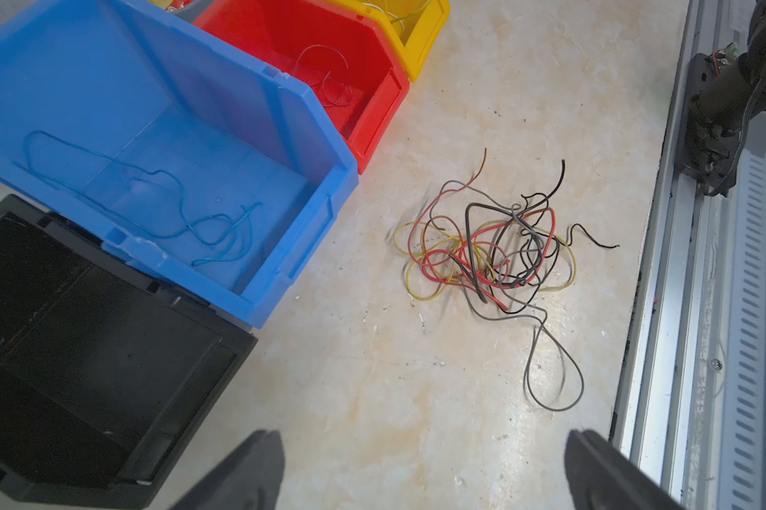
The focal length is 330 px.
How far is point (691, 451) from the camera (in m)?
0.287
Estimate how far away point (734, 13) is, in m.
0.497
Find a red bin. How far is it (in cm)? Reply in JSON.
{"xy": [326, 45], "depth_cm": 33.9}
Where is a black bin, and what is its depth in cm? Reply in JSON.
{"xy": [85, 361], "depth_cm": 25.7}
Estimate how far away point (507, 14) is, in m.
0.449
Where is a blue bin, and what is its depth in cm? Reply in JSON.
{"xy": [118, 115], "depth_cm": 30.0}
